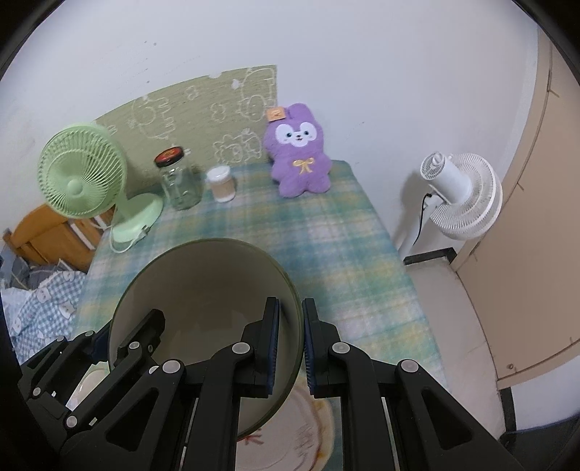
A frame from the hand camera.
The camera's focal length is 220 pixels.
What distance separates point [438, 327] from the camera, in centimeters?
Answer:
Looking through the camera, point [438, 327] is about 96.4 cm away.
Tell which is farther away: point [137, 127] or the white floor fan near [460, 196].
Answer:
Comparing the white floor fan near [460, 196] and point [137, 127], the more distant object is the white floor fan near [460, 196].
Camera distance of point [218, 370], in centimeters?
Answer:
The image puts point [218, 370] at a depth of 6.6 cm.
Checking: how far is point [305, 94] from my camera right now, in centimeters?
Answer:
Relative to the camera, point [305, 94] sits at a depth of 44.6 cm.
